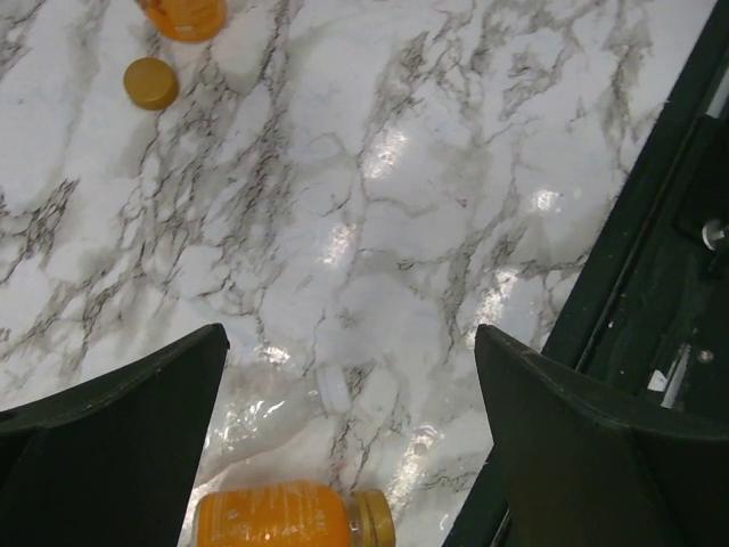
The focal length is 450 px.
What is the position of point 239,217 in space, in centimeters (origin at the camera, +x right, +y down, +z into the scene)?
(-9.9, -4.8, 34.4)

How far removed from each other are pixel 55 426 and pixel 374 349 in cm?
27.1

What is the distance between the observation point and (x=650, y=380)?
341 mm

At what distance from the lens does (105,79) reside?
0.36 meters

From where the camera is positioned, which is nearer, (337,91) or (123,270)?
(123,270)

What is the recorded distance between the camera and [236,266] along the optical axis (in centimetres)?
33.8

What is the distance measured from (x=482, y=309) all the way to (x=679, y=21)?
319mm

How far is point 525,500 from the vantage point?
0.337 ft

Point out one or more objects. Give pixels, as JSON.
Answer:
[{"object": "clear plastic bottle", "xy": [268, 416]}]

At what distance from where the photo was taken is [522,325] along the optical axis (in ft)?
1.12

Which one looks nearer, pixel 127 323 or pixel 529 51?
pixel 127 323

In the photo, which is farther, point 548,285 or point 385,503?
point 548,285

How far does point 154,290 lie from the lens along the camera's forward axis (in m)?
0.33

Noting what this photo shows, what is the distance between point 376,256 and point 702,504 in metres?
0.30

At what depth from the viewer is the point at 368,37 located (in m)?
0.37

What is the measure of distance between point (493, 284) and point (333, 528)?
0.20 metres

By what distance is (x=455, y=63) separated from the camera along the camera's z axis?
374mm

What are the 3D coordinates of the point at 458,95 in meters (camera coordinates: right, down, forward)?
(0.076, -0.153, 0.369)
